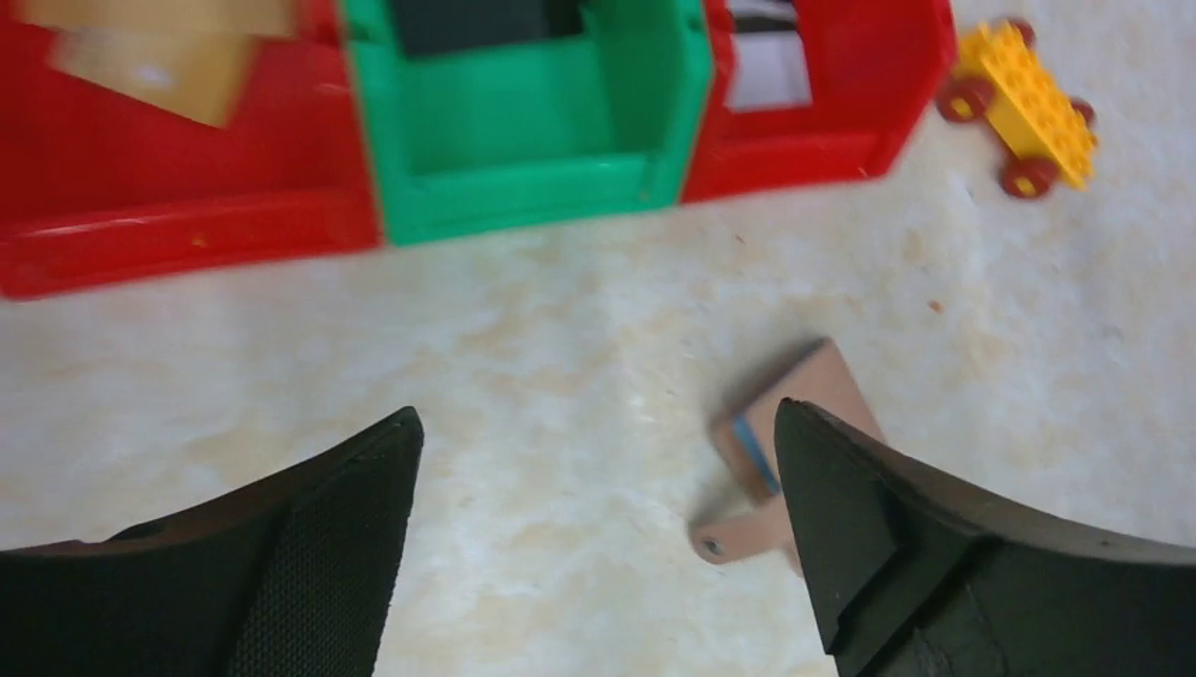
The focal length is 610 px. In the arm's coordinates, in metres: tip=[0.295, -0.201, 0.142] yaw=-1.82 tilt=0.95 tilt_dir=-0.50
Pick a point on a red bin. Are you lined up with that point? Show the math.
Red bin: at (877, 43)
Going straight down, the gripper lands at: (511, 392)
Gap right in the picture ≈ 0.159 m
Gap up in the picture ≈ 0.162 m
Picture right, in the arm's axes = (cos(yaw), sin(yaw)) = (cos(-1.82), sin(-1.82)) = (-0.247, -0.969)
Picture up, in the arm's axes = (-sin(yaw), cos(yaw)) = (0.969, -0.247)
Move = gap right × picture right + gap up × picture up = 0.159 × (-0.247, -0.969) + 0.162 × (0.969, -0.247) = (0.118, -0.194) m
Target = tip + move = (0.295, -0.201) + (0.118, -0.194) = (0.413, -0.395) m
Length of the move = √(0.118² + (-0.194)²) = 0.227 m
Lined up (within 0.02 m)? 0.227 ≥ 0.02, so no
